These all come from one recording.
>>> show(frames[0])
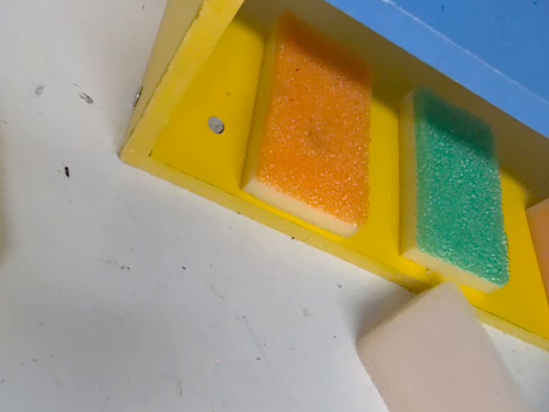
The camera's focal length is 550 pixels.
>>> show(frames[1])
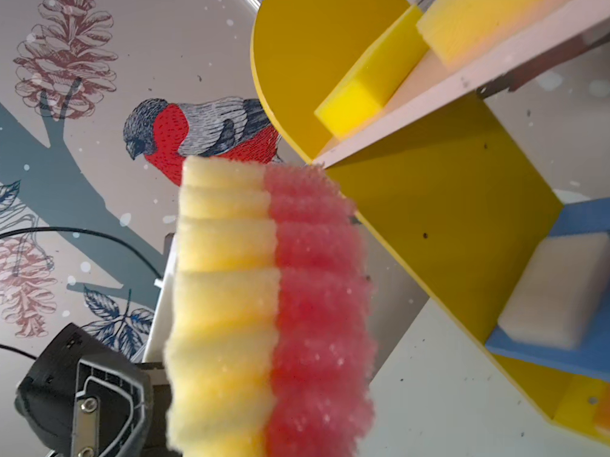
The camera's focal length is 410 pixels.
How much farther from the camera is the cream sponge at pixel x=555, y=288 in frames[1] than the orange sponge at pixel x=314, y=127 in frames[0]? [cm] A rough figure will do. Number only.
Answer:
8
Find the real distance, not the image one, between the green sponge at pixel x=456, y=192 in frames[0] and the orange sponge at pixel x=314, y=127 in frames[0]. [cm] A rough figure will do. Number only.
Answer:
11
